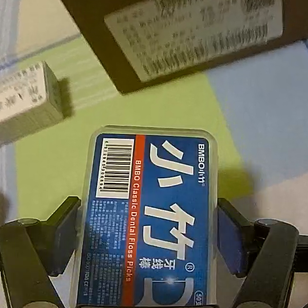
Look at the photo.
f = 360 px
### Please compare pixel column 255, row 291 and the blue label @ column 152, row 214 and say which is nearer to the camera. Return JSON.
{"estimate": "pixel column 255, row 291"}

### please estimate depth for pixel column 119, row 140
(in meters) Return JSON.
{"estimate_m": 0.141}

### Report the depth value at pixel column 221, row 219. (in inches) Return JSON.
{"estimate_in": 4.9}

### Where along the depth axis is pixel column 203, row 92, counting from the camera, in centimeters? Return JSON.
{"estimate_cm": 24.0}

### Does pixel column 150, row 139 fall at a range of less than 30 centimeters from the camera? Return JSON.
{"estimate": true}

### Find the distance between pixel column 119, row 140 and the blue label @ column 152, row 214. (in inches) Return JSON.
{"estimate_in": 1.3}

